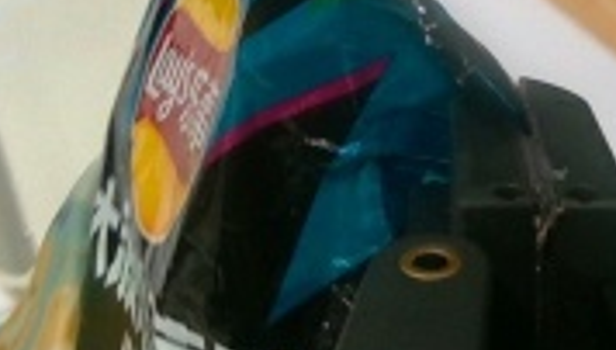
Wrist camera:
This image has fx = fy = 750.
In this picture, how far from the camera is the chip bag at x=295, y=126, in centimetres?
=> The depth is 11.7cm.
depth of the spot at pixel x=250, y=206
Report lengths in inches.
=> Approximately 4.8in.
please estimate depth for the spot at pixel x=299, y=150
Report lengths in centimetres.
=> It's roughly 11.7cm from the lens.
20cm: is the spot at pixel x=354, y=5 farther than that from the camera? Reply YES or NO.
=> NO
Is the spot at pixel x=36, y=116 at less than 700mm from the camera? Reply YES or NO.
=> YES
